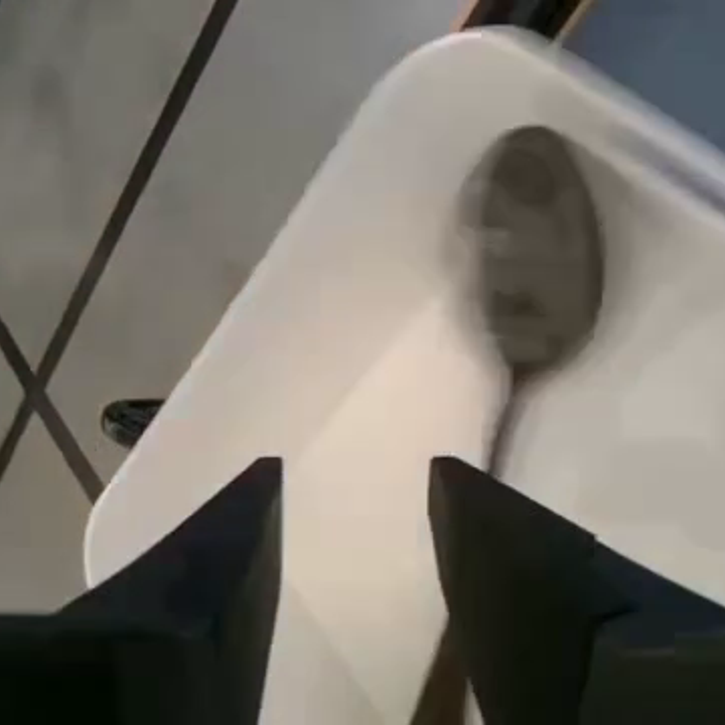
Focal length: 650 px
forward distance from the fingertips along the gripper's pointing direction to the white bin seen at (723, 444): 2.0 inches.
the white bin lateral side relative to the gripper: Right.
